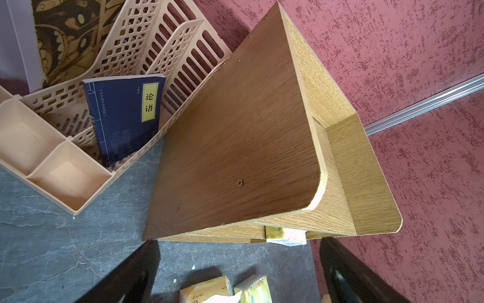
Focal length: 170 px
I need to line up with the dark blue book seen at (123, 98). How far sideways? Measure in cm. left: 21.1
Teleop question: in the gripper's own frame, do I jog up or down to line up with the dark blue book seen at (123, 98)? up
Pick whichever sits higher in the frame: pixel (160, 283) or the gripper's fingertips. the gripper's fingertips
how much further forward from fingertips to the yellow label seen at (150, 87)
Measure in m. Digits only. 0.289
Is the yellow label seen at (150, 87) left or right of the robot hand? left
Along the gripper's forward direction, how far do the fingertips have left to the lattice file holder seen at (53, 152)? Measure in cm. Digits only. 17.1
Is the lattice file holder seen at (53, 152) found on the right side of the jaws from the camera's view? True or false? false
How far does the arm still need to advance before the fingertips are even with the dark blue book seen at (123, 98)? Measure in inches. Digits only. 9.9
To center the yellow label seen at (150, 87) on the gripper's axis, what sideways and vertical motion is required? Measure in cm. left: 17.7, up: 3.9
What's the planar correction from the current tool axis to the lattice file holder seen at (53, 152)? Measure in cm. left: 29.0, down: 3.3
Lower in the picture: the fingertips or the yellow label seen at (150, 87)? the fingertips
